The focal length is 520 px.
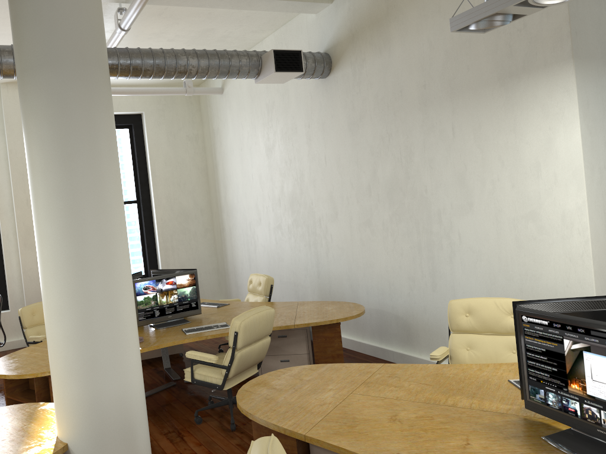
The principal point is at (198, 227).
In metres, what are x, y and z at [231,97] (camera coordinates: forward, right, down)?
(9.06, 0.57, -2.23)

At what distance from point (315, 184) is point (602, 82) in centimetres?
344

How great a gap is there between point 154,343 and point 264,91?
464cm

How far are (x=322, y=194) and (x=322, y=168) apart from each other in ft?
1.13

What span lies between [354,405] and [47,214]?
2013 mm

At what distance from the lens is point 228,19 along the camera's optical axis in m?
6.91

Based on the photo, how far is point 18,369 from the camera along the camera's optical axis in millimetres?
4568

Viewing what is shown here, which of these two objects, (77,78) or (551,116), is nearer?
(77,78)

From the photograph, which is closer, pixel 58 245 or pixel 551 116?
pixel 58 245

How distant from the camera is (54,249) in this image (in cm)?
281

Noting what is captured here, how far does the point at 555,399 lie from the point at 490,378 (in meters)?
0.80

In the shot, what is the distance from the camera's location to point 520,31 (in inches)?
168

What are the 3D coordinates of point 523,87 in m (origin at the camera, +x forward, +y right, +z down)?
(4.29, 2.66, -1.14)

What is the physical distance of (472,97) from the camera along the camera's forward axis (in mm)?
4734

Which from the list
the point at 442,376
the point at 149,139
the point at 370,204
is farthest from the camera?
the point at 149,139

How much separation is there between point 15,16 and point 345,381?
293 centimetres

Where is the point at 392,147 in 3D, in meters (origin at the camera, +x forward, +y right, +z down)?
(5.71, 2.11, -0.87)

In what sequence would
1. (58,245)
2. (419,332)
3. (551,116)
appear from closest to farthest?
(58,245), (551,116), (419,332)

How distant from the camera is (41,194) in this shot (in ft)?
9.27

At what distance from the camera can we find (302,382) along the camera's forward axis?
11.3 ft

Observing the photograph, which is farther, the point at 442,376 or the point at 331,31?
the point at 331,31

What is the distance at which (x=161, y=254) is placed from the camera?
9915mm

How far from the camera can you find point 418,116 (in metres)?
5.32
